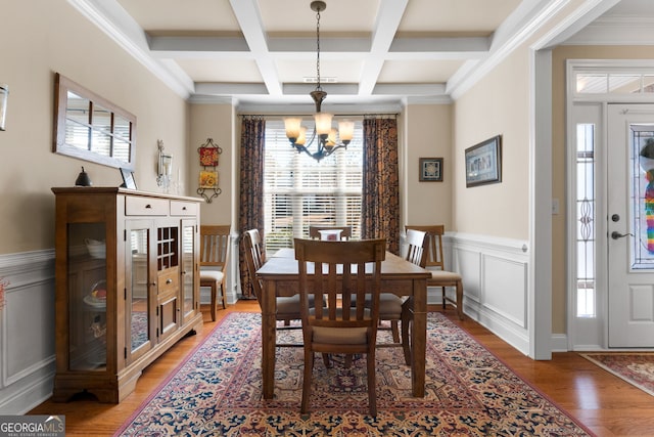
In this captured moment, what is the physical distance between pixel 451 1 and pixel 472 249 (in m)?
2.52

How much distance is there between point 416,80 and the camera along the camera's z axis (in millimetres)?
4539

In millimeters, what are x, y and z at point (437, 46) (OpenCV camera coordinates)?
(1075, -1664, 3475)

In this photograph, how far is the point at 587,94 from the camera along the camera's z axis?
2.97 m

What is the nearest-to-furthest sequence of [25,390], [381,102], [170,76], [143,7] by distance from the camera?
[25,390]
[143,7]
[170,76]
[381,102]

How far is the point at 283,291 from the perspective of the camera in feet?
7.27

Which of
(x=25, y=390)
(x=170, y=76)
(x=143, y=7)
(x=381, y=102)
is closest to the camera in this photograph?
(x=25, y=390)

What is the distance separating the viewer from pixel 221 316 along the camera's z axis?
414cm

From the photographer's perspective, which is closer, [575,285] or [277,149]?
[575,285]

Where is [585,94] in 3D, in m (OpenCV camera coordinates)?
(2.14, -1.02, 2.97)

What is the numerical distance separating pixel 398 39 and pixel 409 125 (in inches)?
60.0

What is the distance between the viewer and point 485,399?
87.7 inches

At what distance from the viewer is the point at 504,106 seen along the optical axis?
3400 millimetres

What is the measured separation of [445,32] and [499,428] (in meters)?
3.23

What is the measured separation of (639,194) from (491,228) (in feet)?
3.91

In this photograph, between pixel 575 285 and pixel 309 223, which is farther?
pixel 309 223

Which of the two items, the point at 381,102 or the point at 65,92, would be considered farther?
the point at 381,102

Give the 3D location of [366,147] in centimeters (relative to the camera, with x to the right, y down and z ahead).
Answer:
(56, -100, 507)

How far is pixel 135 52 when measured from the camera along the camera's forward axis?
3.34 meters

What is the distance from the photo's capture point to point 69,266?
7.22 feet

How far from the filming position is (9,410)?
197 centimetres

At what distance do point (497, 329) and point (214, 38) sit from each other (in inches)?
155

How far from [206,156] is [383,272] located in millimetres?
3424
